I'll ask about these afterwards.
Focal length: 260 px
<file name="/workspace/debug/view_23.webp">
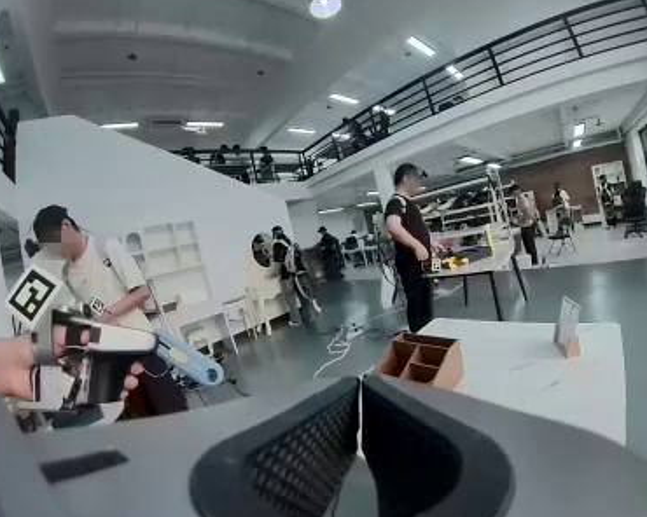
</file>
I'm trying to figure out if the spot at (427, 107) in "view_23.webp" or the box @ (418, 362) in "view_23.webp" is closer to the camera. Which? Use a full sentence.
Depth-wise, of the spot at (427, 107) in "view_23.webp" and the box @ (418, 362) in "view_23.webp", the nearer is the box @ (418, 362) in "view_23.webp".
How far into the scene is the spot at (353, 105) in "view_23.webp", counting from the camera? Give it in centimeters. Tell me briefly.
The spot at (353, 105) in "view_23.webp" sits 540 centimeters from the camera.
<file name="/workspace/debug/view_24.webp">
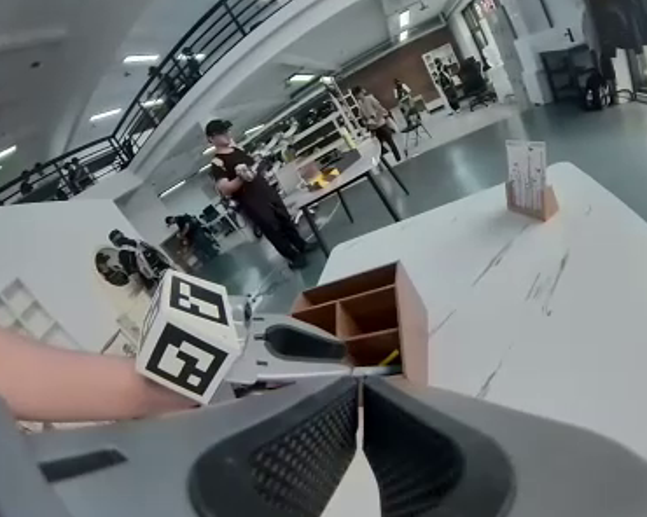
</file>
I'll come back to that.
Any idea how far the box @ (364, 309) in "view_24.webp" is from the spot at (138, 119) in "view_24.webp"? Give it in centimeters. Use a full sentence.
The box @ (364, 309) in "view_24.webp" and the spot at (138, 119) in "view_24.webp" sit about 608 centimeters from each other.
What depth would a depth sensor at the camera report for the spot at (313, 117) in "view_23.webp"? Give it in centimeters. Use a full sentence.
In camera coordinates, the spot at (313, 117) in "view_23.webp" has a depth of 597 centimeters.
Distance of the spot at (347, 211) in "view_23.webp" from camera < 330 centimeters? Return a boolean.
false
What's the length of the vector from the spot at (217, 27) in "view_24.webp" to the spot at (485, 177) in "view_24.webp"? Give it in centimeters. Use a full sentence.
The vector from the spot at (217, 27) in "view_24.webp" to the spot at (485, 177) in "view_24.webp" has a length of 457 centimeters.
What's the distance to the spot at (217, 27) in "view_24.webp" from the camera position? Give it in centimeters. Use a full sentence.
The z-distance from the camera to the spot at (217, 27) in "view_24.webp" is 336 centimeters.
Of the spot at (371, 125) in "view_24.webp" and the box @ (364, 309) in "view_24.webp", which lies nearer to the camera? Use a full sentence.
In the comparison between the spot at (371, 125) in "view_24.webp" and the box @ (364, 309) in "view_24.webp", the closer to the camera is the box @ (364, 309) in "view_24.webp".
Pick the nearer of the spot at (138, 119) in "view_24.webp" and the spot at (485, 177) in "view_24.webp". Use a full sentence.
Weighing the spot at (138, 119) in "view_24.webp" against the spot at (485, 177) in "view_24.webp" for camera distance, the nearer is the spot at (485, 177) in "view_24.webp".
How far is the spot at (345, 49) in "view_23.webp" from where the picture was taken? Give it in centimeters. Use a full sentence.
From where the picture was taken, the spot at (345, 49) in "view_23.webp" is about 453 centimeters away.
